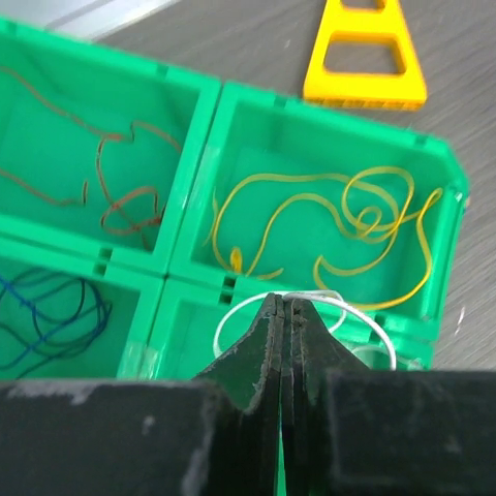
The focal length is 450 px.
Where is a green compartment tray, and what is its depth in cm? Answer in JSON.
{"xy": [117, 88], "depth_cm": 28.6}
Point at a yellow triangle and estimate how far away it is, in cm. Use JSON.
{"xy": [373, 26], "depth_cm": 34.6}
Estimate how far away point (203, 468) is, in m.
0.030
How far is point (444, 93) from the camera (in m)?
0.363
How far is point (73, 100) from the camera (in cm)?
32.4
